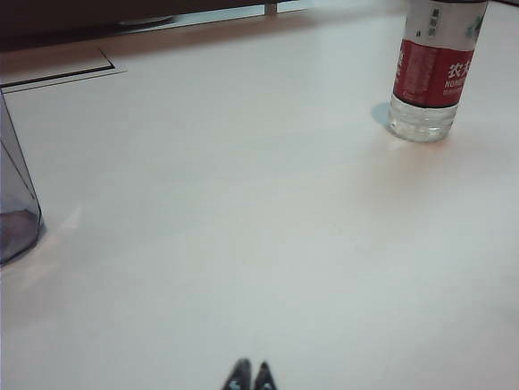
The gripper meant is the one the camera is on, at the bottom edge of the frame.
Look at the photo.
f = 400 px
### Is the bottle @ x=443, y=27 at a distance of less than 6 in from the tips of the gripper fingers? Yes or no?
No.

